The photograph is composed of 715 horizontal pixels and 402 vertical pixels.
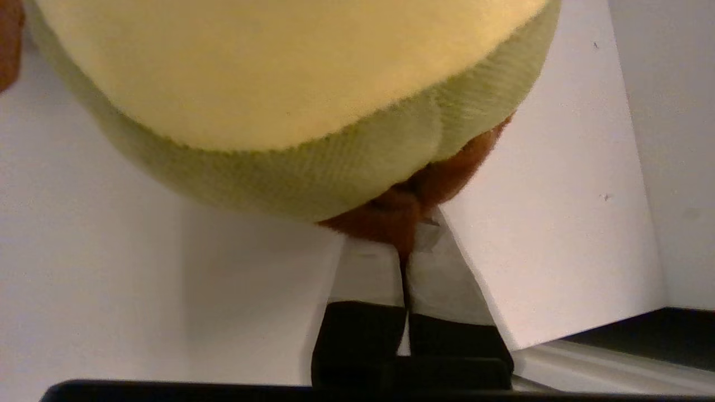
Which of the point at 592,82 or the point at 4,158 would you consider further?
the point at 592,82

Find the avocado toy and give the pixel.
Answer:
(290,84)

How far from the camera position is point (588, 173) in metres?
0.225

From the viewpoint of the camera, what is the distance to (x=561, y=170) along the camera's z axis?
215mm

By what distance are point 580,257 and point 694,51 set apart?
15.1 cm

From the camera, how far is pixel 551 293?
0.642 ft

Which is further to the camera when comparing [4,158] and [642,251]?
[642,251]

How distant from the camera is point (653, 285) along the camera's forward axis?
233 mm

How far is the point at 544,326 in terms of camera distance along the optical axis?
190 millimetres

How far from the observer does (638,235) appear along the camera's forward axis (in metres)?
0.235

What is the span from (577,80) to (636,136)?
0.217ft

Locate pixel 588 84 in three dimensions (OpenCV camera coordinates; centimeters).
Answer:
(15.5, -8.1, 24.0)

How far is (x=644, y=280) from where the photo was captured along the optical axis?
0.752 ft

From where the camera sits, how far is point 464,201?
0.183 meters

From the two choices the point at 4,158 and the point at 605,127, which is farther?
the point at 605,127

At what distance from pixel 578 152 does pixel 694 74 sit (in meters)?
0.088

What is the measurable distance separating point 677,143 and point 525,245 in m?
0.139

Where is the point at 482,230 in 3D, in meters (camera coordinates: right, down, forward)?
(0.063, 0.014, 0.184)
